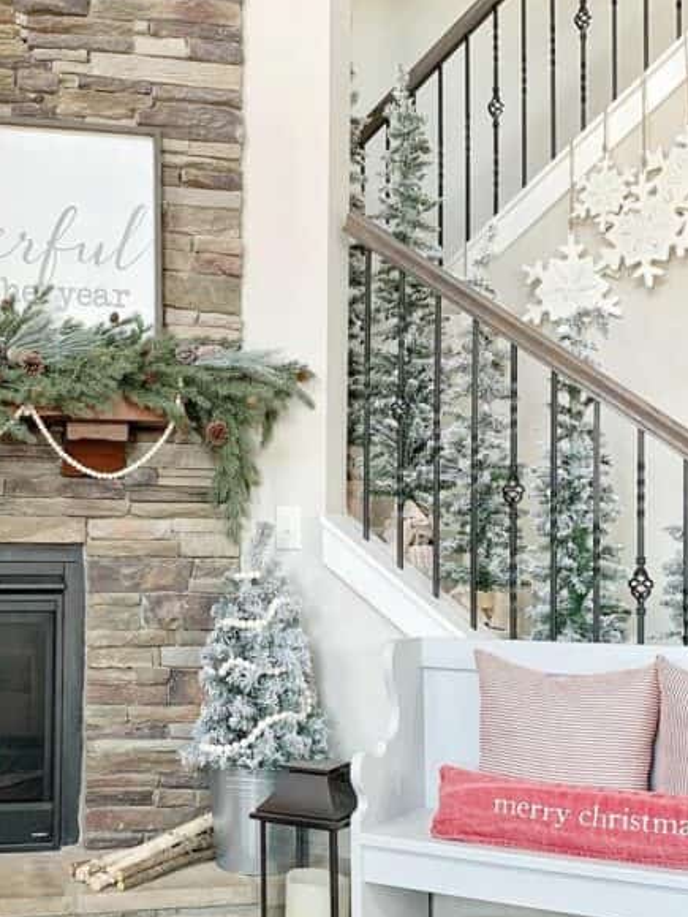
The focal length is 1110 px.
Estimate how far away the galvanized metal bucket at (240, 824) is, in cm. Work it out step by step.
Opposite edges: (251, 770), (252, 877)
Actual size ≈ 27.1 cm
Size in pixels = √((252 - 251)² + (877 - 770)²) = 107 px
Distance = focal length · actual size / size in pixels = 1110 · 27.1 / 107 = 281.1 cm
